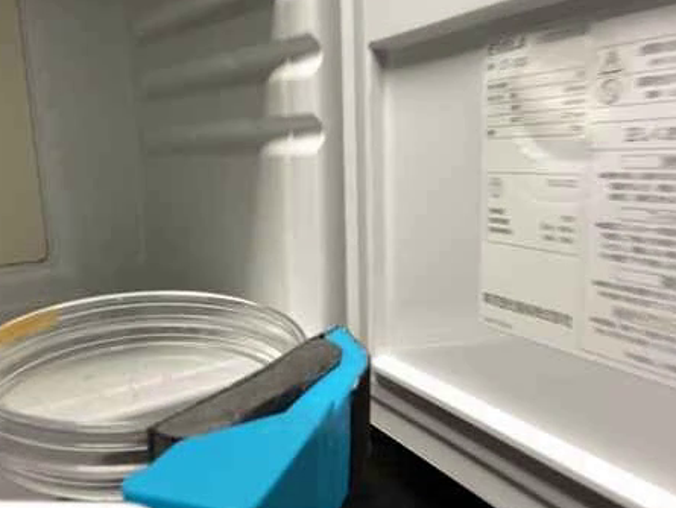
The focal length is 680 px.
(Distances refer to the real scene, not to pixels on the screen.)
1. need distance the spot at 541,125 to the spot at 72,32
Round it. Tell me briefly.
Around 47 cm.
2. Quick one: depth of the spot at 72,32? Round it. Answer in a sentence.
I'd estimate 59 cm.
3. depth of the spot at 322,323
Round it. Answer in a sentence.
The depth is 44 cm.
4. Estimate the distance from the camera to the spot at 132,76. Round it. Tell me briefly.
Looks like 62 cm.
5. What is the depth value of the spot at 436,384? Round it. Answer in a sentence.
The camera is 34 cm from the spot at 436,384.
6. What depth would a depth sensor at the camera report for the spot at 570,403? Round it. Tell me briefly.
Close to 26 cm.
